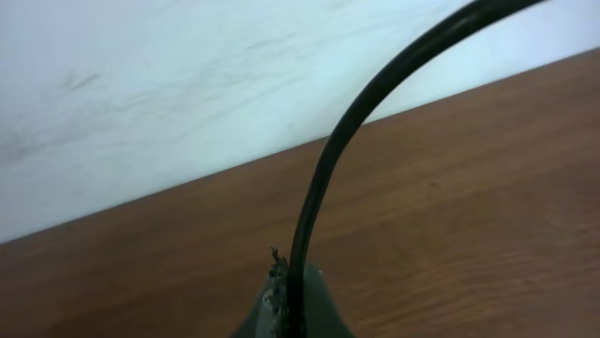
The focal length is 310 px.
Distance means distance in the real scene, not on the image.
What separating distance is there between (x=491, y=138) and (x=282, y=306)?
1.184 ft

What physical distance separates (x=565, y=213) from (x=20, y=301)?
605 mm

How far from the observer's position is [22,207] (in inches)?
16.23

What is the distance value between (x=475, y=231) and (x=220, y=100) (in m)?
0.299

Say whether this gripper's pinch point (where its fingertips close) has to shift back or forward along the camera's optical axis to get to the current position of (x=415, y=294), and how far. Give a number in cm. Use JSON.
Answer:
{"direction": "forward", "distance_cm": 16.4}

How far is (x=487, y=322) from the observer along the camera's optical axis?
0.760 feet

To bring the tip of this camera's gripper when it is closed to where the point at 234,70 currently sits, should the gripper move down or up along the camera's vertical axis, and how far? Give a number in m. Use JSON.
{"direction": "up", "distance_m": 0.142}

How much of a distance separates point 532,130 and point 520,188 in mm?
86

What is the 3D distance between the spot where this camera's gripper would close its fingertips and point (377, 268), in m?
0.209

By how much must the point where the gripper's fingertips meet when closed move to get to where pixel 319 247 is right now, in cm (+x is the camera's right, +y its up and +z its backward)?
(2.0, -4.6, -21.7)

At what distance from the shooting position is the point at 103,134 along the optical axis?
1.172 ft

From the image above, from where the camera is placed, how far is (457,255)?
270mm

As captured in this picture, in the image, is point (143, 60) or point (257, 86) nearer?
point (143, 60)

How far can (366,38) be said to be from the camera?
332 mm

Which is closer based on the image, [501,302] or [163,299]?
[501,302]

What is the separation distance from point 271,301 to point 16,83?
0.379 m

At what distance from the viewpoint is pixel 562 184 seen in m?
0.287

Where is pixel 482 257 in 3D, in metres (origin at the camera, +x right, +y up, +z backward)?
(0.159, -0.077, -0.264)

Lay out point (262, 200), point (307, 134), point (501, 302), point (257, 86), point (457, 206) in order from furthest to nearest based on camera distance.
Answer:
point (307, 134), point (262, 200), point (257, 86), point (457, 206), point (501, 302)

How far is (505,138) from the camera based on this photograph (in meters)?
0.338

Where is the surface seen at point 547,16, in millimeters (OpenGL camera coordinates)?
(288, 178, -351)

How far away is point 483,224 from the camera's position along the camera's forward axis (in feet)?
0.925

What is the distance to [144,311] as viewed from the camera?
1.042 ft

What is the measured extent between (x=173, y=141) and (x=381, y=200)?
26.1cm

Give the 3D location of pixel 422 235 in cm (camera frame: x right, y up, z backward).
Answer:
(11.7, -6.3, -29.2)

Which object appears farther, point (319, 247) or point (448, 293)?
point (319, 247)

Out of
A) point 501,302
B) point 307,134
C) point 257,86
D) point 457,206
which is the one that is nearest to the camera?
point 501,302
